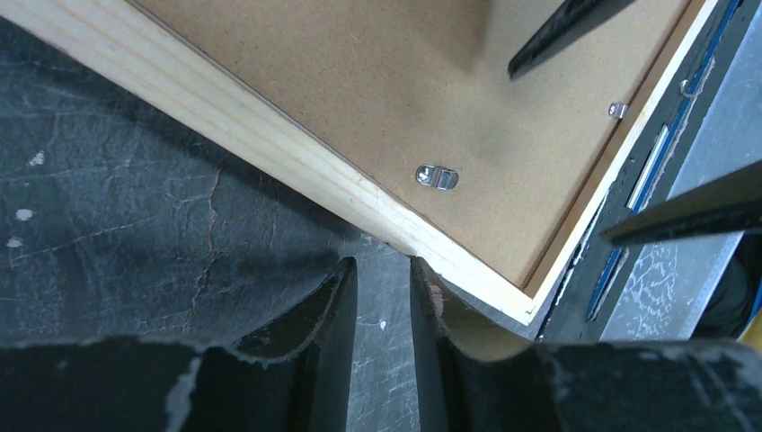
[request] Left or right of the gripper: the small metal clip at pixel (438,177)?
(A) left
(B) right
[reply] B
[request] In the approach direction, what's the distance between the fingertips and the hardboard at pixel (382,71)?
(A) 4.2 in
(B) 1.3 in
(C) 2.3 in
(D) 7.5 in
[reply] B
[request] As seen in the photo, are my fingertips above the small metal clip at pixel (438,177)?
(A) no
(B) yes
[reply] A
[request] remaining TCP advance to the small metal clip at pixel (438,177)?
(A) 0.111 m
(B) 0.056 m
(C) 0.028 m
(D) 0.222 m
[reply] C
